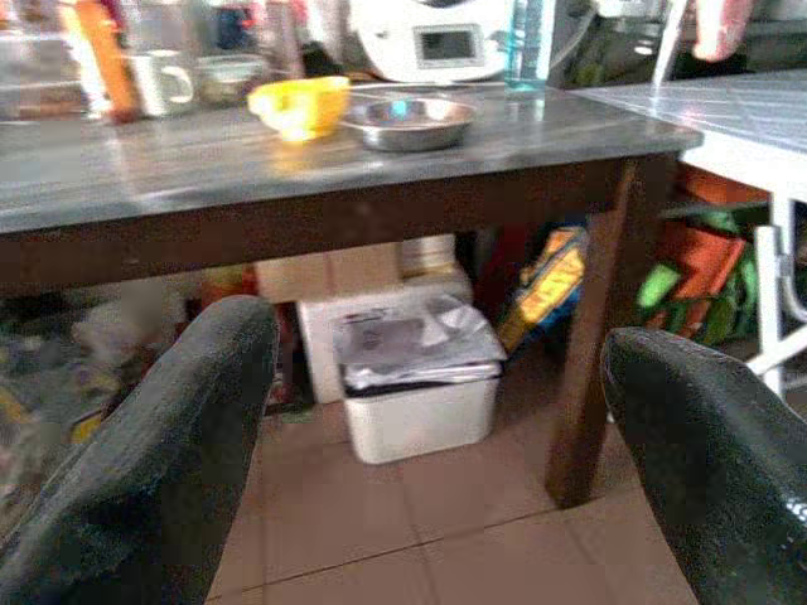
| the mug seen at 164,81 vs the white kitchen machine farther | the white kitchen machine |
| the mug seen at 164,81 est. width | 8 centimeters |
